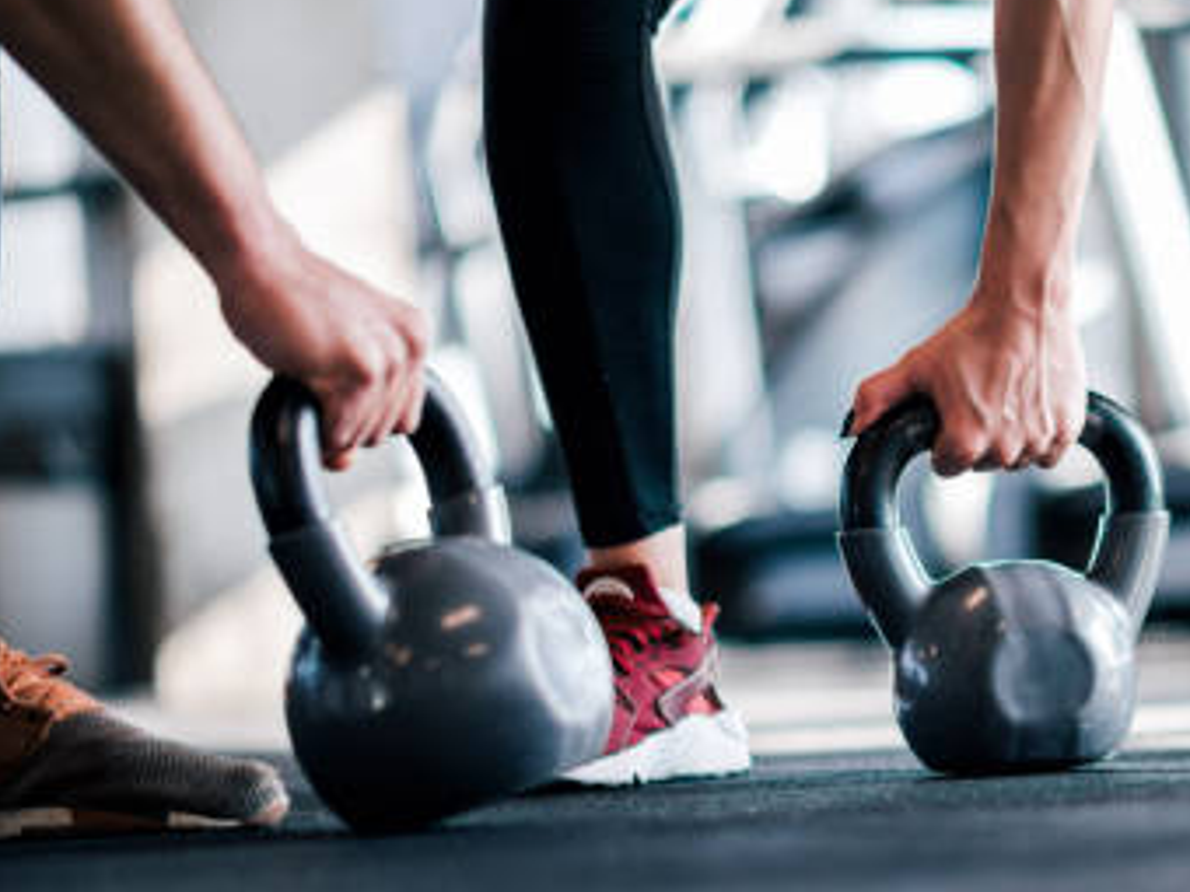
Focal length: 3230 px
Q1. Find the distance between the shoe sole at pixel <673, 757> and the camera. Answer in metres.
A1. About 1.964 metres from the camera.

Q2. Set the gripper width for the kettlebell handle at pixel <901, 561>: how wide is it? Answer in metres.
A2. Close to 0.186 metres.

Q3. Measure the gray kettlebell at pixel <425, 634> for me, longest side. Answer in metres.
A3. Looks like 0.233 metres.

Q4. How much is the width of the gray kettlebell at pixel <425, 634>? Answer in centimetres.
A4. Approximately 14.8 centimetres.

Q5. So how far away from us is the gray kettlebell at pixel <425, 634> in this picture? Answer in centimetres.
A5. Around 158.9 centimetres.

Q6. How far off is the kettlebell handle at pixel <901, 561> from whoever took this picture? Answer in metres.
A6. It's roughly 1.875 metres from the lens.

